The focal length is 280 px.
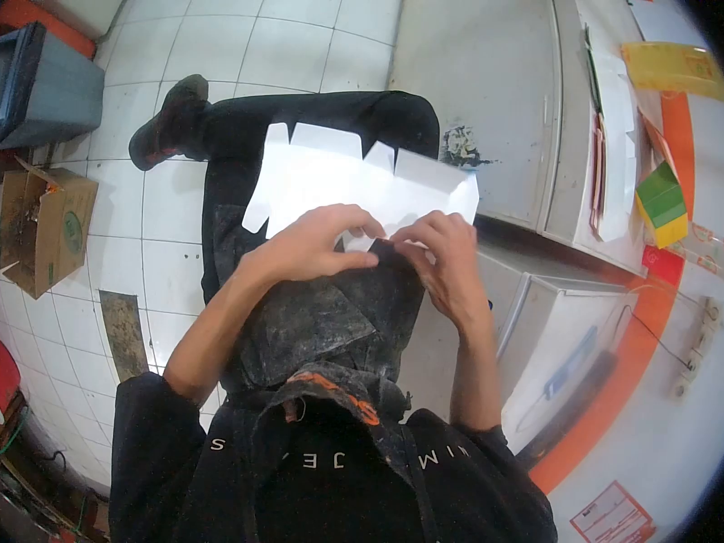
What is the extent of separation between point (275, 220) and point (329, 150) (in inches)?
4.91

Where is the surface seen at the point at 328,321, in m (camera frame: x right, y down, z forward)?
(-0.041, 0.062, 0.340)

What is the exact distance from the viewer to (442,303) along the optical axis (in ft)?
1.011

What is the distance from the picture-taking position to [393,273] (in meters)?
0.386

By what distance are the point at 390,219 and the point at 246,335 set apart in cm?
25.4

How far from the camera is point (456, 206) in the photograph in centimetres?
38.1

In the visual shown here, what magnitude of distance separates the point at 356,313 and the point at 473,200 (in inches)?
9.33

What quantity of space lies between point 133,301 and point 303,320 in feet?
3.408

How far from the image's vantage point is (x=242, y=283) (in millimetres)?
279

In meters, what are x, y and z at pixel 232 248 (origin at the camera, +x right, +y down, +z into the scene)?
(-0.179, -0.031, 0.356)

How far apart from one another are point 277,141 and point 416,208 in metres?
0.220

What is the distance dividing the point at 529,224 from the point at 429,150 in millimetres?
187

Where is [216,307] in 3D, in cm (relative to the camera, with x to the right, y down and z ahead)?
(-15.9, 4.1, 27.5)

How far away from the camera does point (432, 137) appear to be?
36.6 cm

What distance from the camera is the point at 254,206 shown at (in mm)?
371

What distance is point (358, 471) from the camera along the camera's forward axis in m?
0.235

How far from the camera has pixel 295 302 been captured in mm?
329

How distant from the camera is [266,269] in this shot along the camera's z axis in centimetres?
28.7
